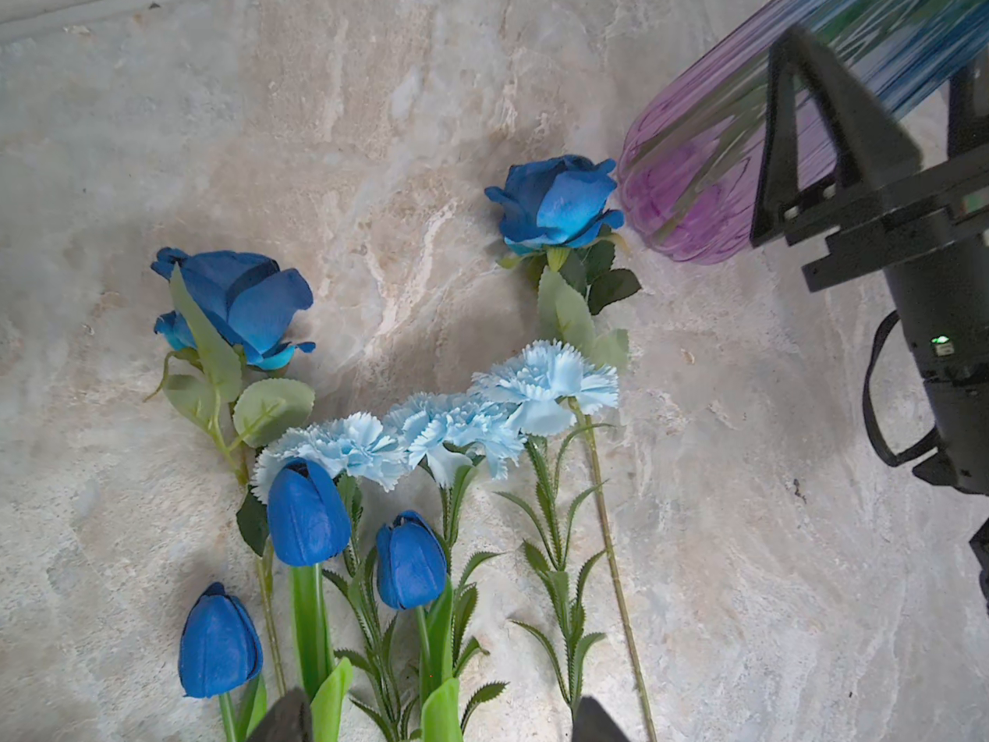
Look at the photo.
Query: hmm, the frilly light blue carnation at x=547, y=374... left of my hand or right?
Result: right
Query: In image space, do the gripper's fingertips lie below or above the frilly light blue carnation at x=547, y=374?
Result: below
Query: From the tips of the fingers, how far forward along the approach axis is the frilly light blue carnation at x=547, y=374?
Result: 17.3 centimetres
